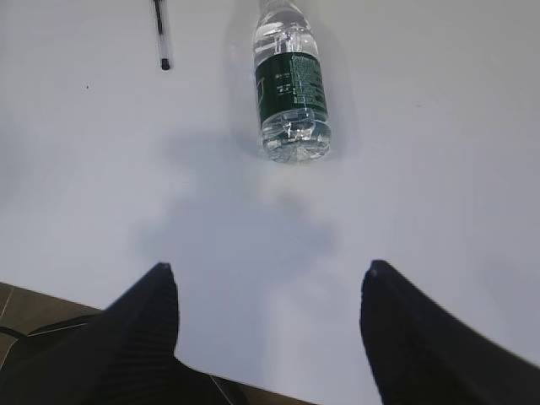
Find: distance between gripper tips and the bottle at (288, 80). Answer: 249 millimetres.
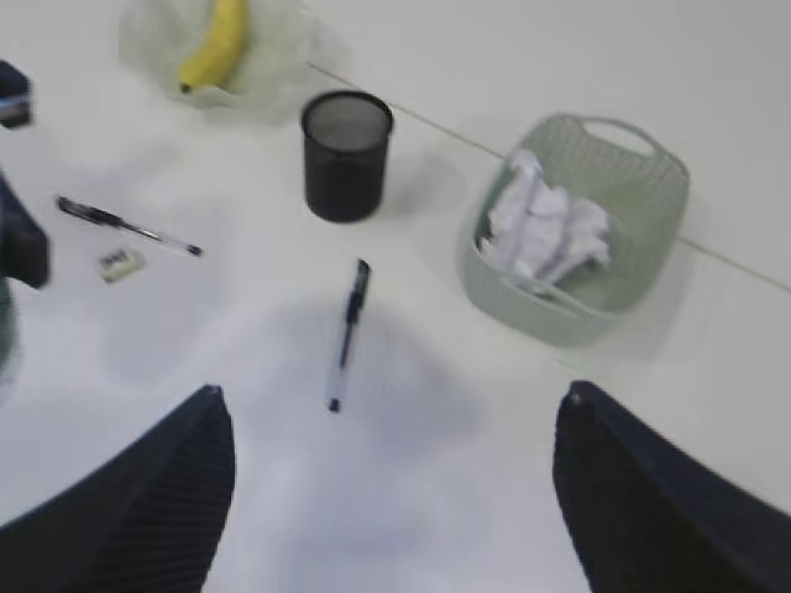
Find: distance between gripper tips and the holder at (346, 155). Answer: 413 millimetres.
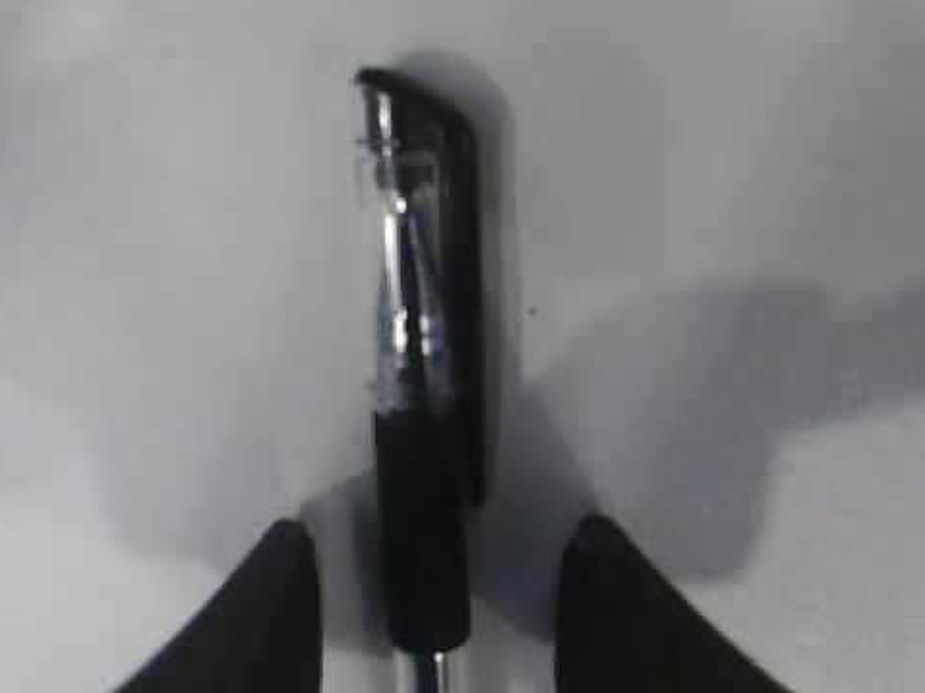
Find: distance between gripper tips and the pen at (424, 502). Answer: 12 millimetres.
